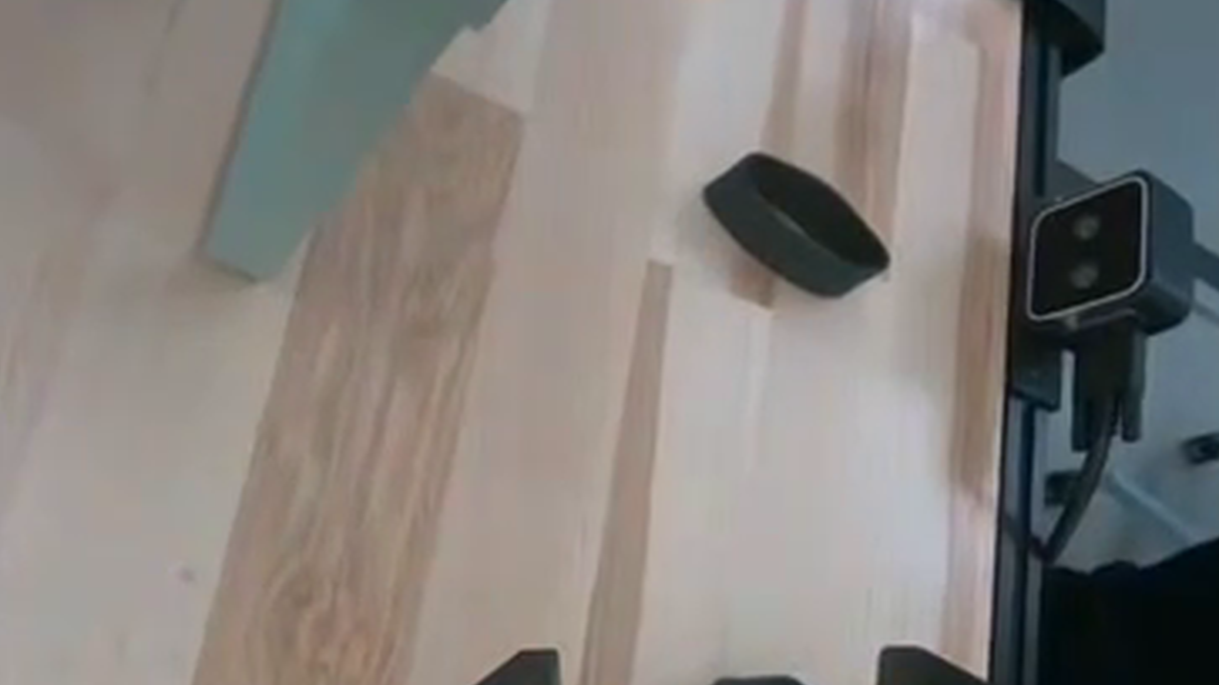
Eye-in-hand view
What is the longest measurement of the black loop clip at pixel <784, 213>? 5.2 cm
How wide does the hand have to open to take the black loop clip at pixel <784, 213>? 2.9 cm
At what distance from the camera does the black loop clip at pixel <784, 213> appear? 32.5 cm
